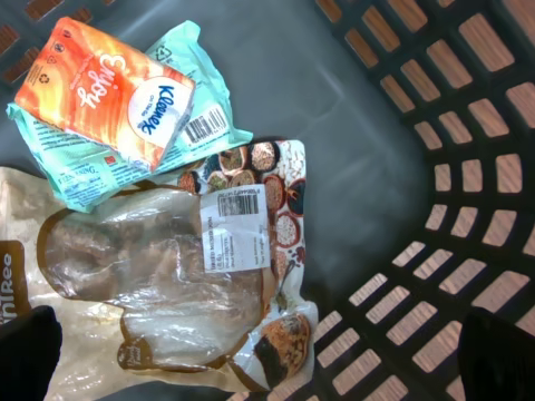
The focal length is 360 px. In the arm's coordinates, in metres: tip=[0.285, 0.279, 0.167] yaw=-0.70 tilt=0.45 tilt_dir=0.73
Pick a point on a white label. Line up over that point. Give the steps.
White label: pixel (234, 211)
Going straight down, the gripper lands at: (228, 255)
Error right in the picture ≈ 0.004 m
Error up in the picture ≈ 0.027 m
Picture right, in the arm's axes = (cos(yaw), sin(yaw)) = (cos(-0.70), sin(-0.70)) = (0.765, -0.644)
Picture up, in the arm's axes = (-sin(yaw), cos(yaw)) = (0.644, 0.765)
Move = error right * picture right + error up * picture up = 0.004 * (0.765, -0.644) + 0.027 * (0.644, 0.765) = (0.020, 0.018) m
Target = tip + move = (0.285, 0.279) + (0.020, 0.018) = (0.305, 0.297) m
Distance to move = sqrt(0.020^2 + 0.018^2) = 0.027 m
Lined up already (within 0.02 m)? 0.027 >= 0.02, so no
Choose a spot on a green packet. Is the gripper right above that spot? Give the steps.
Green packet: pixel (85, 168)
Going straight down, the gripper lands at: (228, 255)
Error right in the picture ≈ -0.084 m
Error up in the picture ≈ 0.050 m
Picture right, in the arm's axes = (cos(yaw), sin(yaw)) = (cos(-0.70), sin(-0.70)) = (0.765, -0.644)
Picture up, in the arm's axes = (-sin(yaw), cos(yaw)) = (0.644, 0.765)
Move = error right * picture right + error up * picture up = -0.084 * (0.765, -0.644) + 0.050 * (0.644, 0.765) = (-0.032, 0.092) m
Target = tip + move = (0.285, 0.279) + (-0.032, 0.092) = (0.253, 0.371) m
Distance to move = sqrt((-0.032)^2 + 0.092^2) = 0.097 m
Lined up (within 0.02 m)? 0.097 >= 0.02, so no
